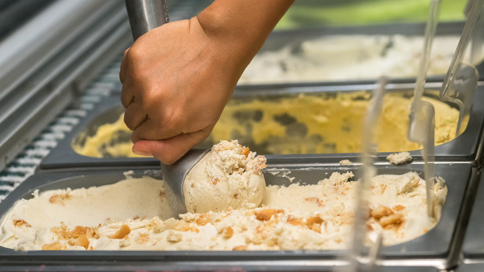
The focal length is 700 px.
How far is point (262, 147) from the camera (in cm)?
64.9
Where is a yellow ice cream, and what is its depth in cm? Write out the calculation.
Position in the image: (302, 125)
Edge pixels: (76, 143), (457, 115)
Apparent span = √((457 - 76)² + (143 - 115)²) = 382 px
Physical span ≈ 34.7 cm
Distance from the camera = focal length · physical span / apparent span = 700 · 34.7 / 382 = 63.6 cm
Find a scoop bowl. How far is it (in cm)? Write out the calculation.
Position in the image: (179, 179)
Edge pixels: (171, 210), (190, 149)
Apparent span = √((190 - 171)² + (210 - 149)²) = 64 px
Physical span ≈ 4.4 cm
Distance from the camera = focal length · physical span / apparent span = 700 · 4.4 / 64 = 48.1 cm
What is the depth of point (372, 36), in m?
0.75
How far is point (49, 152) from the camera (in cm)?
56.6
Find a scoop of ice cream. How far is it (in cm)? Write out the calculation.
Position in the image: (225, 179)
Edge pixels: (185, 197), (265, 161)
Apparent span = √((265 - 185)² + (197 - 161)²) = 88 px
Physical span ≈ 6.0 cm
Distance from the camera = focal length · physical span / apparent span = 700 · 6.0 / 88 = 47.7 cm
